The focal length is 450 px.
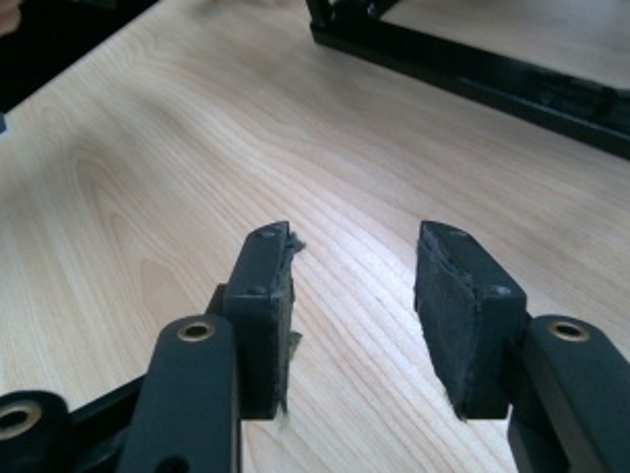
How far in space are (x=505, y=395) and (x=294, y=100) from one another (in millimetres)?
272

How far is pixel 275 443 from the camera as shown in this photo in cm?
19.0

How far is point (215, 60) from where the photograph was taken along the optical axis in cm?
38.4

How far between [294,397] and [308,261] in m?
0.069

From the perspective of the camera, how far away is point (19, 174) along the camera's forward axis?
38.9 cm

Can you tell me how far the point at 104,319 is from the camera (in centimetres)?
26.3

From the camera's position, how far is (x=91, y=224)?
0.316 metres

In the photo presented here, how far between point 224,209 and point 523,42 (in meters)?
0.211

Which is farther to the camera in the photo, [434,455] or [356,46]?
[356,46]

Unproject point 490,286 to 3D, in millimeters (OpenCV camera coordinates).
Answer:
(29, 8, 74)

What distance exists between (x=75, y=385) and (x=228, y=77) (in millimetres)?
248

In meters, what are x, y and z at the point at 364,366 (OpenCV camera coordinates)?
(0.022, 0.056, 0.195)

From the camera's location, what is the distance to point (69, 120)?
0.414 metres

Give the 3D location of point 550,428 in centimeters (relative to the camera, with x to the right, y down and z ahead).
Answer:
(3.5, 2.9, 6.6)

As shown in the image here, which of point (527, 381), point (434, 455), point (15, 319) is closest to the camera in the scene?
point (527, 381)

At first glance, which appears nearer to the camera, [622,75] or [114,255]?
[622,75]

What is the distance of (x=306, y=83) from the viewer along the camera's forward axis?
1.056 feet

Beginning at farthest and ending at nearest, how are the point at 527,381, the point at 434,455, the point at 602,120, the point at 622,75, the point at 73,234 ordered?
1. the point at 73,234
2. the point at 622,75
3. the point at 602,120
4. the point at 434,455
5. the point at 527,381

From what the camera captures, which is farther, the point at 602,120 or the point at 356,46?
the point at 356,46

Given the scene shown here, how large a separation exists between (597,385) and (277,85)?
0.310 meters

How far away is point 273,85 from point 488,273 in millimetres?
288

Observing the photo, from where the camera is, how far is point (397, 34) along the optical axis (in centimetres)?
30.2

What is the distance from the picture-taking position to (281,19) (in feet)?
1.263
